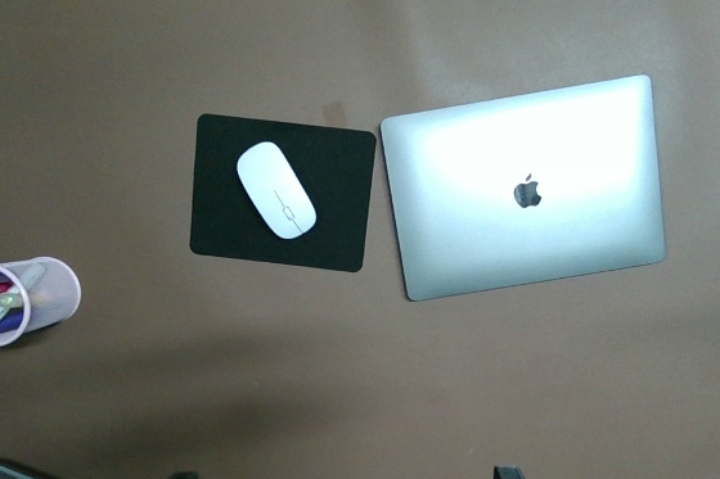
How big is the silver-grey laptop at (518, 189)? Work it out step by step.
Real span: about 30.3 cm
Edge pixels: (393, 210), (657, 167)
Span in the image = sqrt((657 - 393)^2 + (210 - 167)^2) = 267 px
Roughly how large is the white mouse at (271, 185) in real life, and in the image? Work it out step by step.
Real span: about 11.3 cm
Edge pixels: (250, 147), (300, 234)
Span in the image = sqrt((300 - 250)^2 + (234 - 147)^2) = 100 px
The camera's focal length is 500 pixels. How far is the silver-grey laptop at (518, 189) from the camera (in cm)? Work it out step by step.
Depth = focal length * real span / span in the image = 500 * 30.3 / 267 = 56.7 cm
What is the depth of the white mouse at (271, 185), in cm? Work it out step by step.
Depth = focal length * real span / span in the image = 500 * 11.3 / 100 = 56.5 cm
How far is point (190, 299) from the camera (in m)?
0.601
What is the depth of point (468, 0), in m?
0.545
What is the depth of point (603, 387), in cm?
60.4
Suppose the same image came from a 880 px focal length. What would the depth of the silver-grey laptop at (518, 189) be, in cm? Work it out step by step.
Depth = focal length * real span / span in the image = 880 * 30.3 / 267 = 99.9 cm
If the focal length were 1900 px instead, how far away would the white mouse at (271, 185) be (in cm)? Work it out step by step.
Depth = focal length * real span / span in the image = 1900 * 11.3 / 100 = 214.7 cm
